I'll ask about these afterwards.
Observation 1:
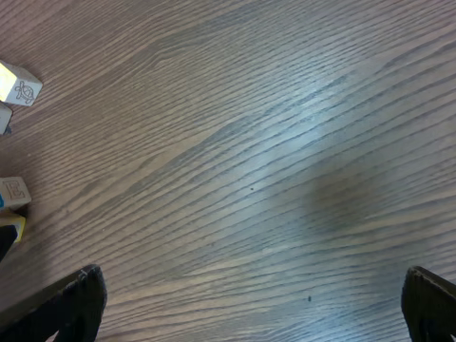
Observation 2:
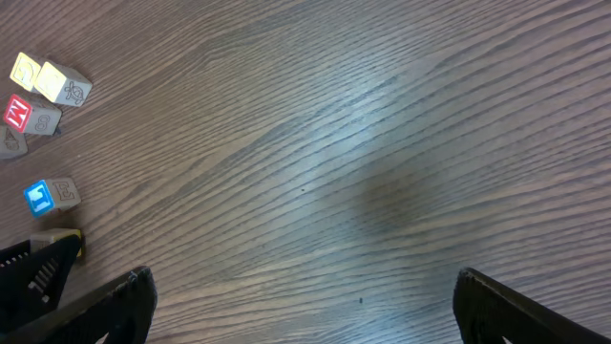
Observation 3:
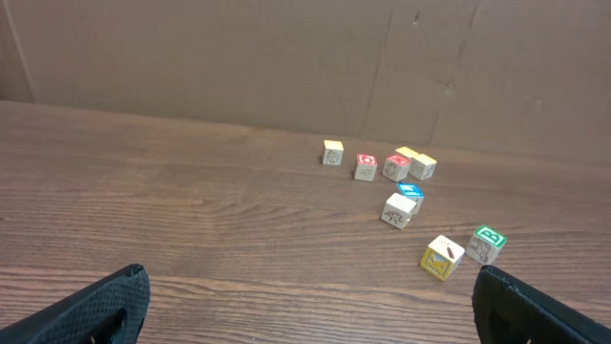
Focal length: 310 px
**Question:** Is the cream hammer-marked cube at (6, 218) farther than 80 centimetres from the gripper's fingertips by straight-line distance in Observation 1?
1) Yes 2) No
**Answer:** 2

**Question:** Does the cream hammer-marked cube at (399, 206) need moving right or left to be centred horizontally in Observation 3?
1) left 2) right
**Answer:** 1

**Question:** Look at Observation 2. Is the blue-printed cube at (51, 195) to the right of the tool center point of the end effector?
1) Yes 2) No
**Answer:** 2

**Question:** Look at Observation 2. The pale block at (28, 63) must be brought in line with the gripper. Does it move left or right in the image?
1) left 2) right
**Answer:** 2

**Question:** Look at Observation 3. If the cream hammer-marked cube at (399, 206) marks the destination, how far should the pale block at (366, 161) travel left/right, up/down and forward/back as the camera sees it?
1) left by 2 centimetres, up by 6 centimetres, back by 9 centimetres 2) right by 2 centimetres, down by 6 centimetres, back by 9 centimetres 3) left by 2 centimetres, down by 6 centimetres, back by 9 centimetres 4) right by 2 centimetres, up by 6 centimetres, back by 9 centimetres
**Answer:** 2

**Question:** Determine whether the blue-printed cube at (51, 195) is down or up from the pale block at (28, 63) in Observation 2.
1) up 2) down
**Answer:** 2

